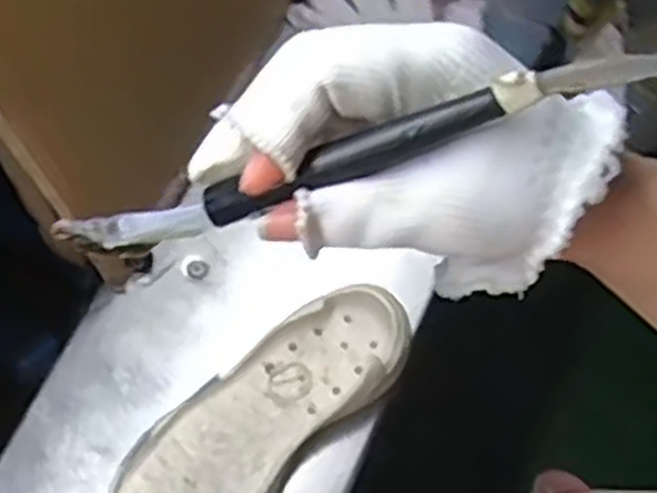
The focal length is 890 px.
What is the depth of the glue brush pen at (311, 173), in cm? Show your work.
Opposite edges: (68, 242), (542, 89)
True size across the line of sight ≈ 16.1 cm
Size in pixels = √((542 - 68)² + (242 - 89)²) = 498 px
Distance = focal length · true size / size in pixels = 890 · 16.1 / 498 = 28.8 cm
